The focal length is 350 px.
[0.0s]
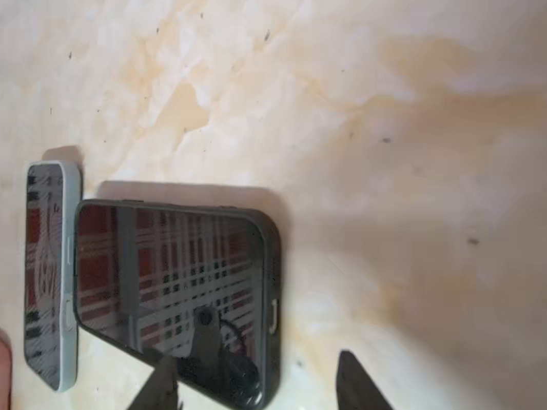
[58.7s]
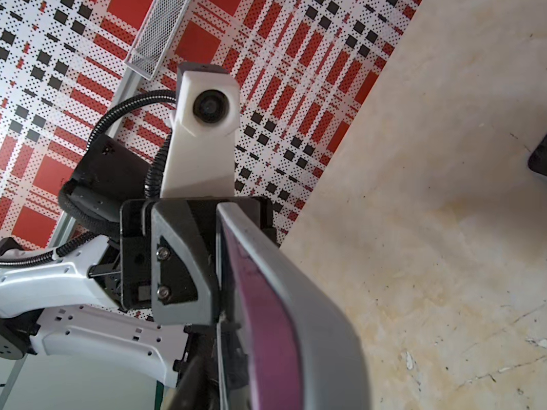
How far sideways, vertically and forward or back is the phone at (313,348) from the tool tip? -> right: 0.4in, then up: 1.6in, then back: 0.9in
